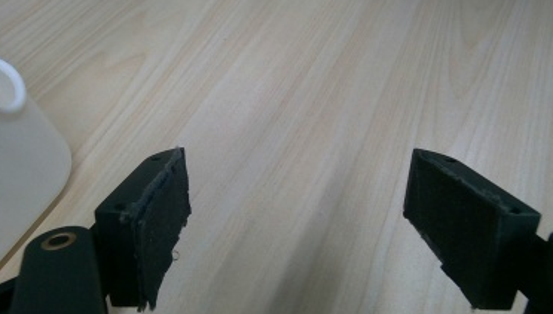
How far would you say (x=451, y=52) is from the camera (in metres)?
0.19

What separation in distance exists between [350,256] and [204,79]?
116 millimetres

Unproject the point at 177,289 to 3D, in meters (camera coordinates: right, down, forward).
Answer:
(-0.039, 0.052, 0.126)

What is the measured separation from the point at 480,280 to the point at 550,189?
12.2 cm

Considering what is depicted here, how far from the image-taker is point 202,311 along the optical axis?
123mm

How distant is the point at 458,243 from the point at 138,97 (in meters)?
0.15

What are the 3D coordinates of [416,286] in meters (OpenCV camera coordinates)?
(0.056, 0.052, 0.132)

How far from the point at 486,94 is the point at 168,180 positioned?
17.8 cm

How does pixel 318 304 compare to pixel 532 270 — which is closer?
pixel 532 270

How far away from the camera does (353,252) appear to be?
136 mm

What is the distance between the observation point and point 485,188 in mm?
72

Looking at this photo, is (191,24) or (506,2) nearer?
(191,24)

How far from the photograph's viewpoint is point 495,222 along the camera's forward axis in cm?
6.6

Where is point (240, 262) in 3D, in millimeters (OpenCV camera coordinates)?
(-15, 43, 132)

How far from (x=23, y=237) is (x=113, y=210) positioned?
100 mm

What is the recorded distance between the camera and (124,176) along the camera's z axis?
0.481ft

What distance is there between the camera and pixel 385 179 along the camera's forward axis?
15.2 cm

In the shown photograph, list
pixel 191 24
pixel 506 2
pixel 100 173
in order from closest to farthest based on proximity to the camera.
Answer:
pixel 100 173, pixel 191 24, pixel 506 2

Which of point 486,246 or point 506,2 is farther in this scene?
point 506,2

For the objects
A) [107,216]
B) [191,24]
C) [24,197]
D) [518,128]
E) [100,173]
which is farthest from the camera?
[191,24]

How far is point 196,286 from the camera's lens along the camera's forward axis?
12.7cm

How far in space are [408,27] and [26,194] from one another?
217 millimetres

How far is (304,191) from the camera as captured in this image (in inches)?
5.82
